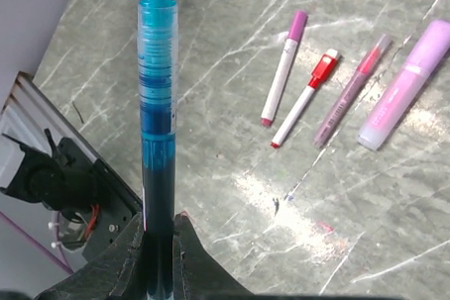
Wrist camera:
- In a horizontally flipped copy of this image, which side of the translucent blue pen @ (158, 108) would the thin pinkish pen @ (352, 88) be on, left or right?
- Left
- Turn this photo 90° to the right: does the thin pinkish pen @ (352, 88) end up above or below the translucent blue pen @ (158, 108)?
- Below
- With equal real widths, which would appear wider in the image: the translucent blue pen @ (158, 108) or the thin pinkish pen @ (352, 88)?
- The translucent blue pen
